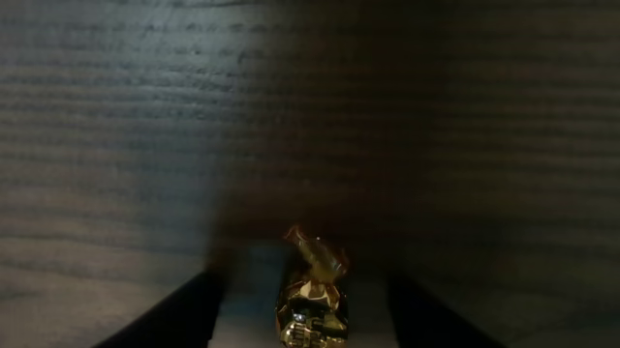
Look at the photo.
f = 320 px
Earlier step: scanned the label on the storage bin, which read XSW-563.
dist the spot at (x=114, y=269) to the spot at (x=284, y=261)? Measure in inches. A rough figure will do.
2
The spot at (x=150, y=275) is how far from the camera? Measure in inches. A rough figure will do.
4
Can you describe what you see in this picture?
A small item in shiny gold wrapping with a twisted end lies on a dark wood-grain surface, between two blurry dark gripper fingers at the bottom of the view.
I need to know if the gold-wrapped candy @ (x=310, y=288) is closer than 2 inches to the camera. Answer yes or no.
No
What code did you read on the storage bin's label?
XSW-563
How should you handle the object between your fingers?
Grip it gently, without crushing it
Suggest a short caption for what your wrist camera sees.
Shiny gold-wrapped item on dark wood
